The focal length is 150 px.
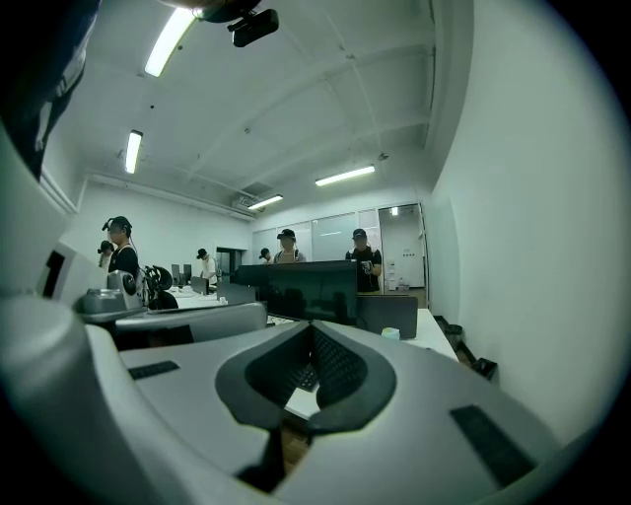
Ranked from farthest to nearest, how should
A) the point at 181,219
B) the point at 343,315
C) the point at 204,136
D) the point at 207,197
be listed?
the point at 207,197, the point at 181,219, the point at 204,136, the point at 343,315

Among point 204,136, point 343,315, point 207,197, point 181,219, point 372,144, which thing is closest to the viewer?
point 343,315

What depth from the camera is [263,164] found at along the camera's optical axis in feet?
10.314

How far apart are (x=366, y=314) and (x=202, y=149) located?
372.7cm

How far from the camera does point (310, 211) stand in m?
3.736

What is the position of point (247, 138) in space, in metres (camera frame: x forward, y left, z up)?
(2.318, 1.290, 2.140)

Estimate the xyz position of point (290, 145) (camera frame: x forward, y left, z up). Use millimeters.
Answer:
(2652, 506, 2135)

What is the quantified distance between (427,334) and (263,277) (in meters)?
1.388

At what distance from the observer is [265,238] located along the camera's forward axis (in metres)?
4.485

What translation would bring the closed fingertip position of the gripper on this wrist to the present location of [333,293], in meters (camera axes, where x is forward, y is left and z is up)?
(0.673, -0.107, -0.182)

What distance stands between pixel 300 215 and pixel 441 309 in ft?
12.406

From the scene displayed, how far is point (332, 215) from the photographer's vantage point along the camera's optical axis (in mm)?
3428

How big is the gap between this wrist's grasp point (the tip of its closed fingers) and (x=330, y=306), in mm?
721

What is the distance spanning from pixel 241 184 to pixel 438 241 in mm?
4827

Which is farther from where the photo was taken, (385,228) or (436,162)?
(385,228)

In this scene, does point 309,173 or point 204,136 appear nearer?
point 204,136

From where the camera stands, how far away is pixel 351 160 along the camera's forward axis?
3106 millimetres

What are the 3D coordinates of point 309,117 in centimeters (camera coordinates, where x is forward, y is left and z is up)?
(202.2, 10.2, 223.2)

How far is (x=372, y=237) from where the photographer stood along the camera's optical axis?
301.3cm

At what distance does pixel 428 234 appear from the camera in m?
2.460

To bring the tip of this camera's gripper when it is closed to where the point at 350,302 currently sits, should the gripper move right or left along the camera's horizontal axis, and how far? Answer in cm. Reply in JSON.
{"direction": "right", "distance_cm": 18.9}

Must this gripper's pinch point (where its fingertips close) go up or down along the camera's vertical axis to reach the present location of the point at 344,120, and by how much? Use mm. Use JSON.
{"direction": "up", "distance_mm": 2306}

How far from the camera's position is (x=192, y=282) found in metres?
2.026

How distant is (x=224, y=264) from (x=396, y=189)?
5329 millimetres

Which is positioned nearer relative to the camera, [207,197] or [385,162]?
[385,162]

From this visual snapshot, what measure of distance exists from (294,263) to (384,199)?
9.100ft

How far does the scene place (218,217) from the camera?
4.060 m
